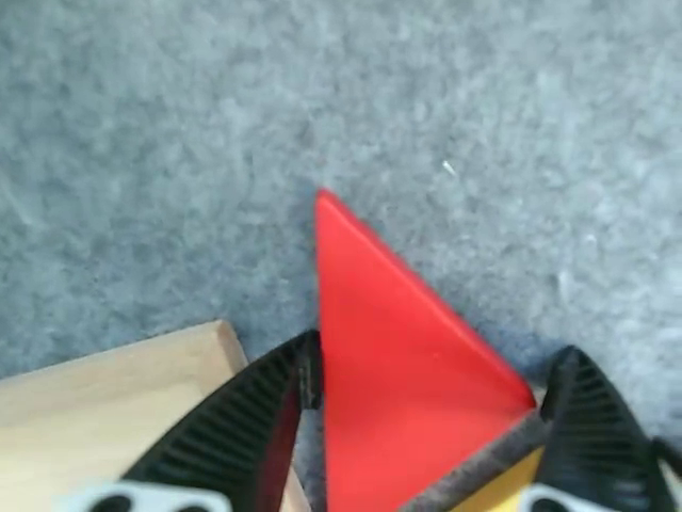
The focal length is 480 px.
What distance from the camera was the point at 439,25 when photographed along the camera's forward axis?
0.316 ft

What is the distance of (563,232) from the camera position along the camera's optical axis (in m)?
0.105

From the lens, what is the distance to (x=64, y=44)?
10.5cm

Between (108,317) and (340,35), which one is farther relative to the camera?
(108,317)

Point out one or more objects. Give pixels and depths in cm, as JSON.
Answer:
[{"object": "square wooden tray", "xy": [118, 385], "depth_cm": 12.0}]

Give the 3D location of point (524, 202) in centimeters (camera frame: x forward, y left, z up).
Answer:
(10.4, -3.7, 1.2)

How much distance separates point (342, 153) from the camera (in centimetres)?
10.6

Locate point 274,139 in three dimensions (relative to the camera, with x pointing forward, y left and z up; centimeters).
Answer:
(10.6, 1.8, 2.6)

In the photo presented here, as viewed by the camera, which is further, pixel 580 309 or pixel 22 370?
pixel 22 370

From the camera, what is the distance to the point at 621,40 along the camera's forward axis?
0.093 m

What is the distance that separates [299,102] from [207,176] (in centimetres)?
2.7

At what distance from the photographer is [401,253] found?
0.363 feet

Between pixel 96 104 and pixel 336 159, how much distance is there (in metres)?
0.055

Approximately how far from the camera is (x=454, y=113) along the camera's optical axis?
101 mm

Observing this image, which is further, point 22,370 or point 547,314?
point 22,370

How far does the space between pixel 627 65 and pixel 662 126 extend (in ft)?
0.047

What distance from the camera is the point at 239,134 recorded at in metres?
0.107

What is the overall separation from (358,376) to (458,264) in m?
0.035
